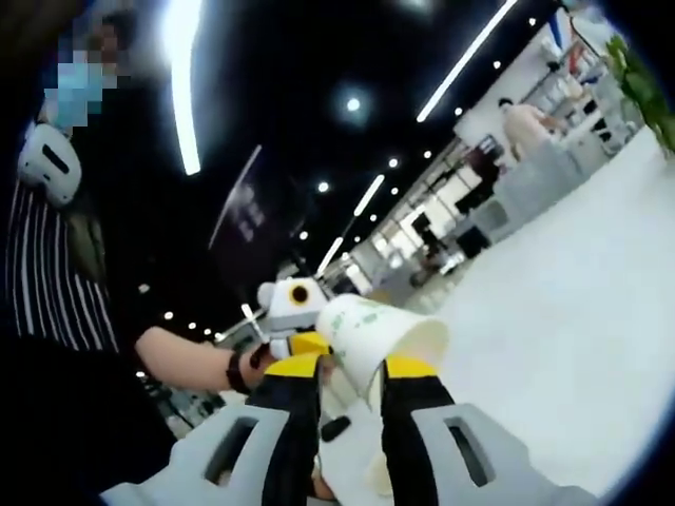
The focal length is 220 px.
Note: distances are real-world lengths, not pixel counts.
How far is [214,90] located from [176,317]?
464.8cm

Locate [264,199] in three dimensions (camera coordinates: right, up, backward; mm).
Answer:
(-286, 193, -701)

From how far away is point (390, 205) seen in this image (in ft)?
19.63

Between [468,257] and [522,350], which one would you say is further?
[468,257]

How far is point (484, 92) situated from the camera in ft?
10.58

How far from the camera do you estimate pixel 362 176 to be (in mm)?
4220

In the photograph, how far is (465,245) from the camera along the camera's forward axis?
4.11 metres

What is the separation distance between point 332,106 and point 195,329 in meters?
6.02

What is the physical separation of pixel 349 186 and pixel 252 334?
477.6cm

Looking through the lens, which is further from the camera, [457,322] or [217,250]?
[217,250]

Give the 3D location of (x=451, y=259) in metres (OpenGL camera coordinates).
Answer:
(2.537, -0.072, -5.144)

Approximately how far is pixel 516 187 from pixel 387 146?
3407 mm

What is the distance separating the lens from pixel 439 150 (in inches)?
192.32

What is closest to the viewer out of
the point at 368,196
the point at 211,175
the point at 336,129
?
the point at 211,175

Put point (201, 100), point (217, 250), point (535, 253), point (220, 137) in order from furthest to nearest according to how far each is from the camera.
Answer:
point (220, 137) → point (201, 100) → point (217, 250) → point (535, 253)

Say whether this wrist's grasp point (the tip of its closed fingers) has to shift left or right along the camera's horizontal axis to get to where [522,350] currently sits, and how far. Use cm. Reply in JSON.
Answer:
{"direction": "right", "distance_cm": 30.0}

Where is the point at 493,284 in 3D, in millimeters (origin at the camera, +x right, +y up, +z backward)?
(494, -94, -654)

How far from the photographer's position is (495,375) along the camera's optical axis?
294 millimetres

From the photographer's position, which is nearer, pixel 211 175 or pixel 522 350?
pixel 522 350

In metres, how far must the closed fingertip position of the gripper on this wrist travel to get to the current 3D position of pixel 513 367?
0.33

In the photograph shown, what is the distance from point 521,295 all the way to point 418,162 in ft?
17.23

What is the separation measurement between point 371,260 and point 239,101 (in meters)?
5.13

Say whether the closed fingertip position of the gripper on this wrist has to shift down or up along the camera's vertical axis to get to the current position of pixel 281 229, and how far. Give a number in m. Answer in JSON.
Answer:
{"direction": "up", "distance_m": 0.145}

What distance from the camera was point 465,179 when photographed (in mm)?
4954

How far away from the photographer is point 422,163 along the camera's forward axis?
16.704ft

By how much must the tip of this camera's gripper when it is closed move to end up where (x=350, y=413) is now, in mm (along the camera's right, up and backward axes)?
(-7, -393, -400)

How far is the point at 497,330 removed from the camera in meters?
0.41
